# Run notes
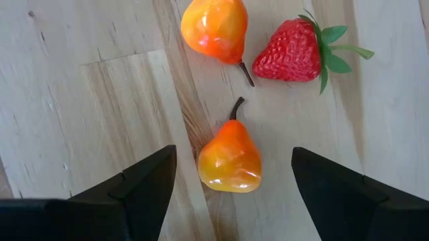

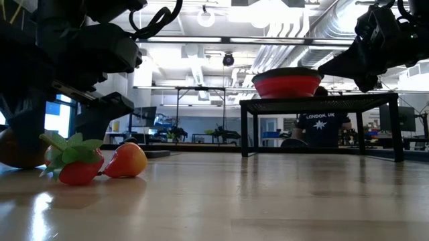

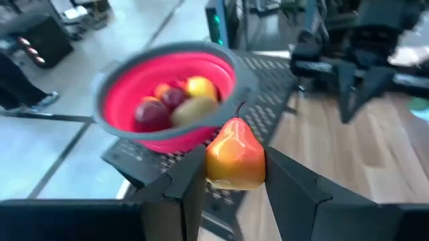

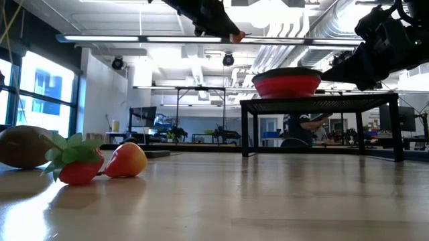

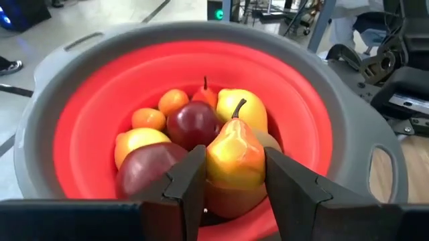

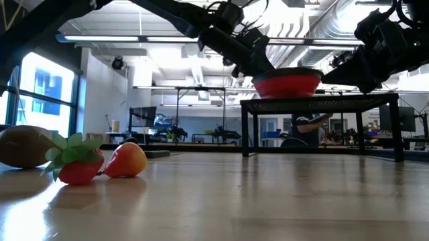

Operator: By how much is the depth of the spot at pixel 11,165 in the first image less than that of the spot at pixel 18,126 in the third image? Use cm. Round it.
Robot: 194 cm
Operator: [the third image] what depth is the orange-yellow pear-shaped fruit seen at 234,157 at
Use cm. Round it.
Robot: About 9 cm
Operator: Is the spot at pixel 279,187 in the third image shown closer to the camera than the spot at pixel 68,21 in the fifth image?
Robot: Yes
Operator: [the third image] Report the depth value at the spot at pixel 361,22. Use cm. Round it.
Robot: About 26 cm
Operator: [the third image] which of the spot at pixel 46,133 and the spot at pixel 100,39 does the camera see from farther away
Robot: The spot at pixel 100,39
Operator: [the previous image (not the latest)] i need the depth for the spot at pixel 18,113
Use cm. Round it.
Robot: About 156 cm
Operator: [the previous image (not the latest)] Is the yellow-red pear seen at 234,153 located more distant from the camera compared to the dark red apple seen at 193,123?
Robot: No
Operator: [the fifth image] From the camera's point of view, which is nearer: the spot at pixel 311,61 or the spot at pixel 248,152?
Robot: The spot at pixel 248,152
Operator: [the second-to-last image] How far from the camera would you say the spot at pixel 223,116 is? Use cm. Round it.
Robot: About 18 cm
